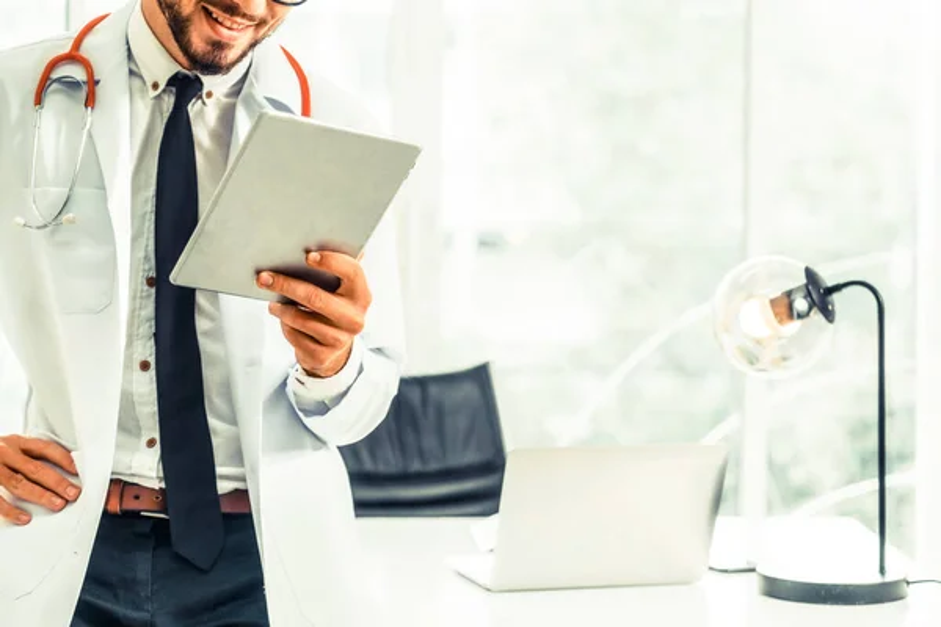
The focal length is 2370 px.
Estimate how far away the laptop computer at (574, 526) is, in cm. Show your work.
Endpoints: (455, 561), (709, 552)
Physical span ≈ 36.0 cm
Apparent span = √((709 - 455)² + (561 - 552)²) = 254 px
Depth = focal length × physical span / apparent span = 2370 × 36.0 / 254 = 335.9 cm
